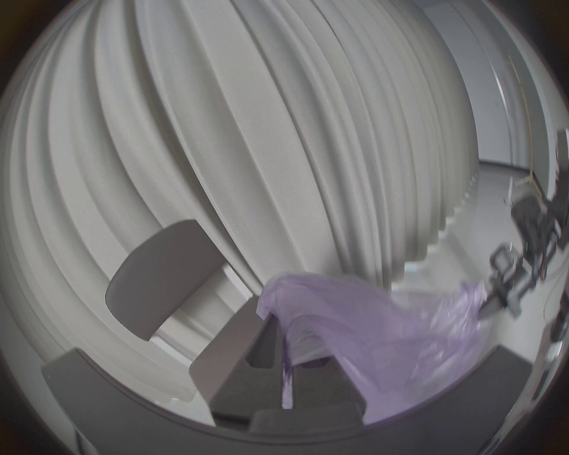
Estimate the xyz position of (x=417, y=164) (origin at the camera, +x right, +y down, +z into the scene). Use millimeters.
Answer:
(609, -293, 530)

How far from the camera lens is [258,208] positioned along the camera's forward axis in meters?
0.411

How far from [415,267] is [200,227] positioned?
118.6 cm

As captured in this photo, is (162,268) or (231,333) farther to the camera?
(231,333)

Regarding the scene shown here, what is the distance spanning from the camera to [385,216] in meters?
0.511

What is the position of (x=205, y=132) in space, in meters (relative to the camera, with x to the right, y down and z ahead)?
(-0.179, -0.219, 0.293)

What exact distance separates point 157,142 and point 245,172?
0.822 ft

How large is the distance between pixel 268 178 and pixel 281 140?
0.106 meters

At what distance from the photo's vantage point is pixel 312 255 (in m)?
0.506

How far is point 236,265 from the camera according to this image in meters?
0.468

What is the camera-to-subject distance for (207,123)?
292mm

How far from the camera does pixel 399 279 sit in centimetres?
76.4

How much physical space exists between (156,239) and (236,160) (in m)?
0.332

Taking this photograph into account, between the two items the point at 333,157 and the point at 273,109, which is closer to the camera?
the point at 273,109

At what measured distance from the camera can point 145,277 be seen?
318 millimetres

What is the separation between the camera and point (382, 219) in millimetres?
520

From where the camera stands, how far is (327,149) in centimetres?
39.0

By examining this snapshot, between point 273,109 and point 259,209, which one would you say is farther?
point 259,209

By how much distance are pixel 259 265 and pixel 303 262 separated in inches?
7.14

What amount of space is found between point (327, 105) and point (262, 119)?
166 mm

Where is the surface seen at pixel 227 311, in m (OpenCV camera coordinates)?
(-0.244, 0.364, 0.600)
